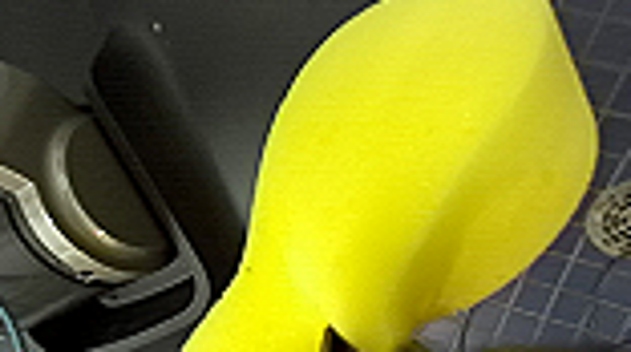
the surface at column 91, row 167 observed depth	0.210 metres
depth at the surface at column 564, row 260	0.508 metres
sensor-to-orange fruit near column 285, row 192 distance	Not found
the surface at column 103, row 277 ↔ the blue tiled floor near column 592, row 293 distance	0.611 metres
